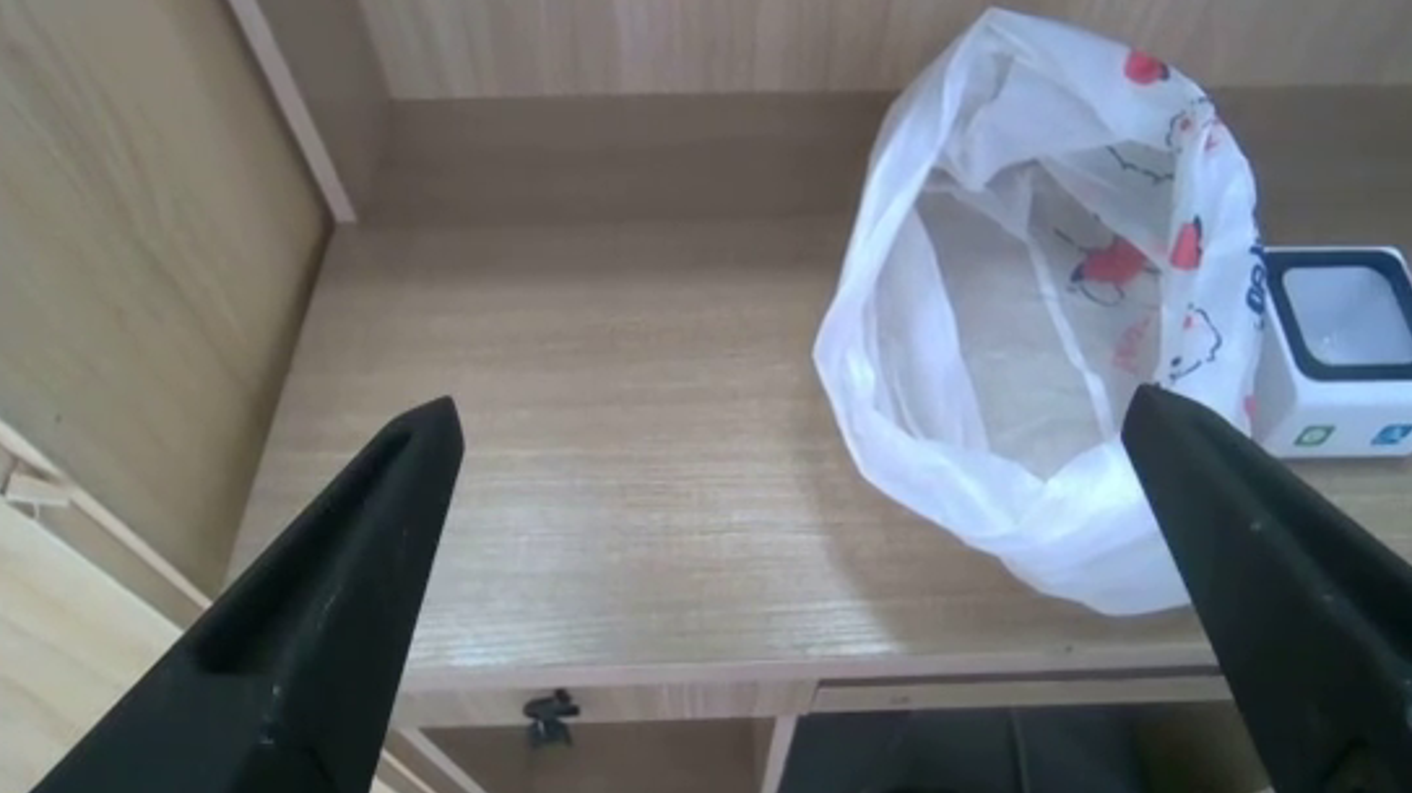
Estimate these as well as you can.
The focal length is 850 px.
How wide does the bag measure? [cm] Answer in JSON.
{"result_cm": 21.4}
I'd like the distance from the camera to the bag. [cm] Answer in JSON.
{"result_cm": 57.0}
